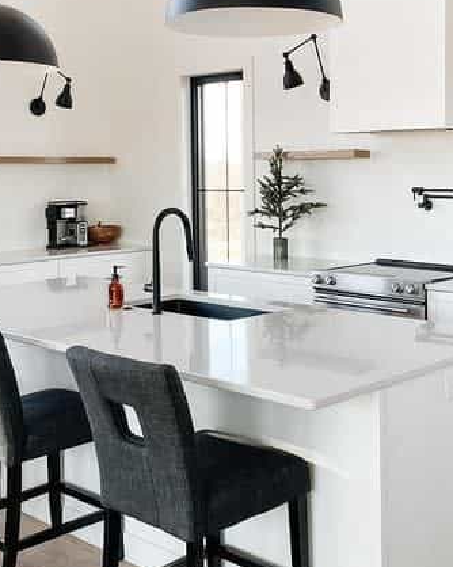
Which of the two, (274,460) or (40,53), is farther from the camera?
(40,53)

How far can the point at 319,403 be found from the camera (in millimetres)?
2205

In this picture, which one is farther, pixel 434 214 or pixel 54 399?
pixel 434 214

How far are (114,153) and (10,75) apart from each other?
3.50 feet

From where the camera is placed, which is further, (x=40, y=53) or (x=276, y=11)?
(x=40, y=53)

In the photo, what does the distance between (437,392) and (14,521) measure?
1425 millimetres

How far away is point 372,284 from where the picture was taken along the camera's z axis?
469cm

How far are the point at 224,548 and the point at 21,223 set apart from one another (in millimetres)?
4304

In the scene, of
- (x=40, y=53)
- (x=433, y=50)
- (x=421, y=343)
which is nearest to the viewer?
(x=421, y=343)

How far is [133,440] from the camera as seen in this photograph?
96.9 inches

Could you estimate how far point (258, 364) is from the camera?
259 centimetres

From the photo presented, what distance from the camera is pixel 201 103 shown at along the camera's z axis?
6.59 m

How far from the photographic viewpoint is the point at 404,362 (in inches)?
101

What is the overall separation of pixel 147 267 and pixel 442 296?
3082 millimetres

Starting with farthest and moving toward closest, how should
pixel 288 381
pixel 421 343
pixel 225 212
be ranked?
pixel 225 212, pixel 421 343, pixel 288 381

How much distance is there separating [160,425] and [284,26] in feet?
4.88

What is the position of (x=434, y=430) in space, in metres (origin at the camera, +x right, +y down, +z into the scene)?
(0.60, 0.42, 2.64)

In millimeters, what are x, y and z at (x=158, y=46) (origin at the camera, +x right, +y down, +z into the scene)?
(-513, -1773, 6687)

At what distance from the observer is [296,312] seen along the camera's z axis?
11.4 ft

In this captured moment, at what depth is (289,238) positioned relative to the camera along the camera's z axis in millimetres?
5934

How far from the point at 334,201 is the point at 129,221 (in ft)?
6.83

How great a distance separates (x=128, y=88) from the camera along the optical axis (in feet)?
22.9

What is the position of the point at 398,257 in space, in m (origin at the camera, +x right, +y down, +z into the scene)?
(1.01, -0.16, 5.31)
